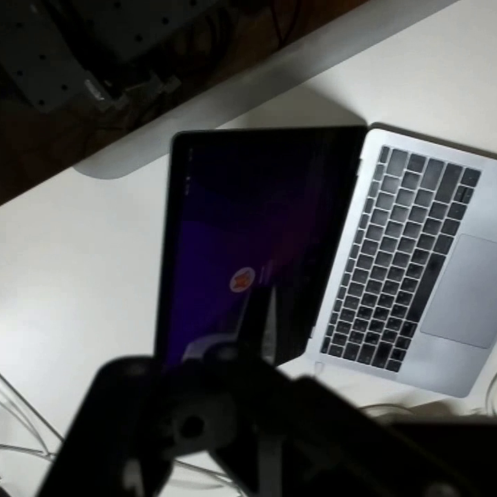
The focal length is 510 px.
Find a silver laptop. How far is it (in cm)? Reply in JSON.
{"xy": [455, 218], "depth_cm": 53.7}
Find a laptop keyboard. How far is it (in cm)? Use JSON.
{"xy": [421, 185], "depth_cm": 52.3}
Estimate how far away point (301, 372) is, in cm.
67.2
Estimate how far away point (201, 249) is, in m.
0.435
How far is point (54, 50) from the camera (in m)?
0.471
